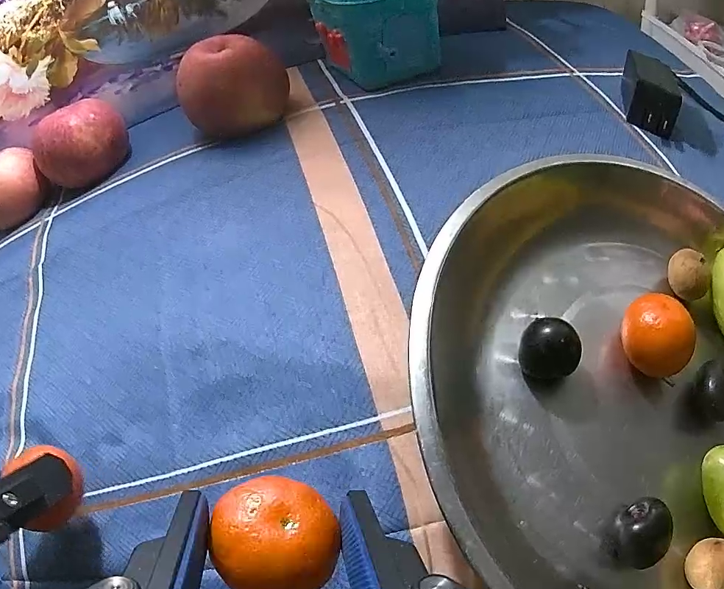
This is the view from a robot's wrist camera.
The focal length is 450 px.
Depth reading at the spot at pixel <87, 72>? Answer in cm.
30.2 centimeters
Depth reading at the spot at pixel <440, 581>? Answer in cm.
7.3 centimeters
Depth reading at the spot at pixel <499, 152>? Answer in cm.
26.5 centimeters
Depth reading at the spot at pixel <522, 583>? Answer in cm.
11.8 centimeters
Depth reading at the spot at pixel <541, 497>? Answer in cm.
15.7 centimeters
